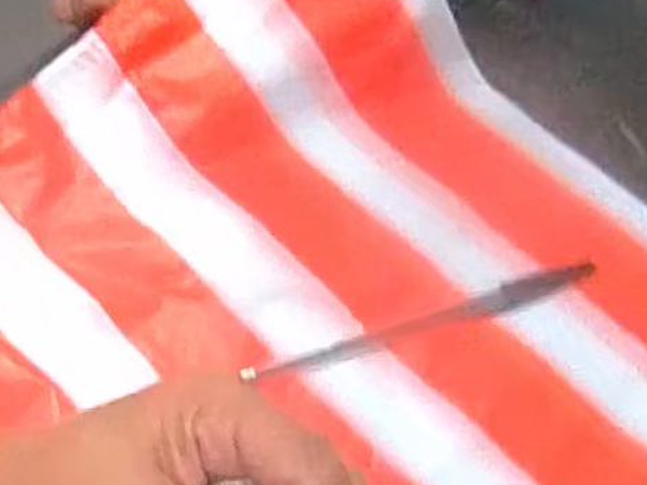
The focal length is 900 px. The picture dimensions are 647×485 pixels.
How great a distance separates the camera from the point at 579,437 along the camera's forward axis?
1.203ft

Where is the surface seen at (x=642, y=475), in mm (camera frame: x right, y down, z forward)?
(117, 89, 362)

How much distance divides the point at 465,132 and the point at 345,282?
8.5 cm

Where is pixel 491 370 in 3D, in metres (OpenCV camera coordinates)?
(0.064, 0.051, 0.370)

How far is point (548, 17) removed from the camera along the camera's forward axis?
1.528 feet

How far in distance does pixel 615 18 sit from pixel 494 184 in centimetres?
12.0

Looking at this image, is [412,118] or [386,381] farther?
[412,118]

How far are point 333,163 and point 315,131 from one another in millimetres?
15

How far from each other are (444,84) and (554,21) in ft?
0.305

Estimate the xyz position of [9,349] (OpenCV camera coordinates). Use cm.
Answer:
(-11.7, 4.0, 32.0)

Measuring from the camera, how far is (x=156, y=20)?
372mm

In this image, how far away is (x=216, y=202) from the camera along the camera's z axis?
1.230 feet

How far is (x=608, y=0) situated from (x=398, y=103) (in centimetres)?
13.3

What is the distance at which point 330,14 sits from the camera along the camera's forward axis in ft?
1.278

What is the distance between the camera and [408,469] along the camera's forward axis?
34.5cm

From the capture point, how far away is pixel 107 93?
0.369m

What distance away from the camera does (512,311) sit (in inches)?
14.86

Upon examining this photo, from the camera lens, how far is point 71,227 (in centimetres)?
35.4

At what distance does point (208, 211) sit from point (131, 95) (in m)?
0.058
